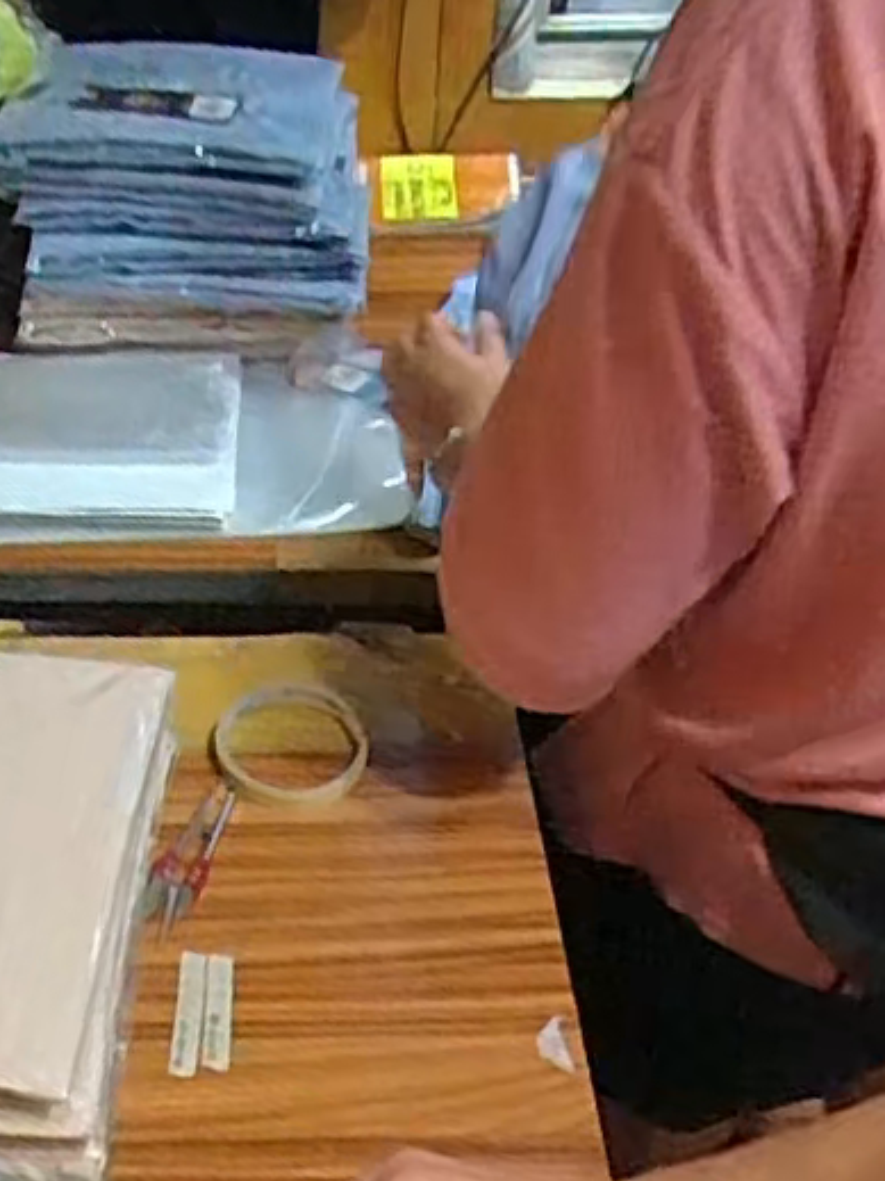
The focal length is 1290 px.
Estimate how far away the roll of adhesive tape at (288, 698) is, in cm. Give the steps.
Endpoints: (210, 743), (368, 743)
True size: about 9.0 cm
Apparent size = 368 - 210 = 158 px
Depth = focal length * true size / apparent size = 1290 * 9.0 / 158 = 73.5 cm
